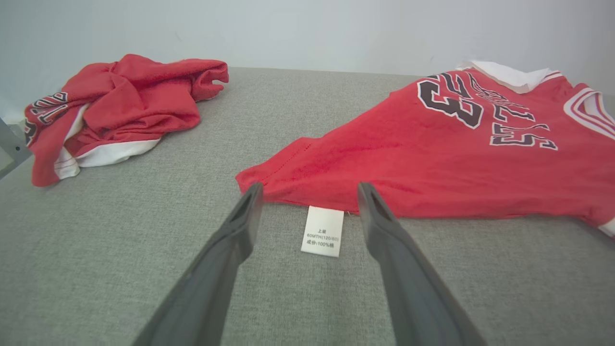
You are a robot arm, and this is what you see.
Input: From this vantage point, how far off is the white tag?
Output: 17.4 cm
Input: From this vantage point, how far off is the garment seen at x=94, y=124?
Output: 20.5 cm
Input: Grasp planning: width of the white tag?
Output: 2.6 cm
